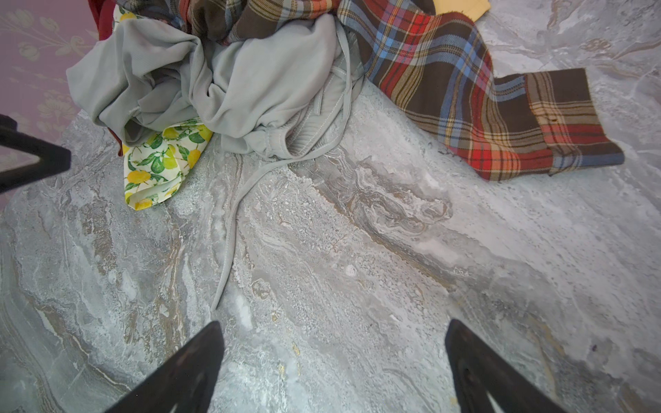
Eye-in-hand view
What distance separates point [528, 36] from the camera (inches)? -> ~10.2 in
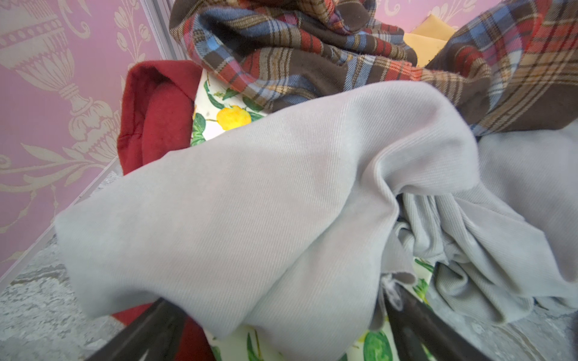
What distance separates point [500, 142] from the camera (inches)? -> ~5.6 in
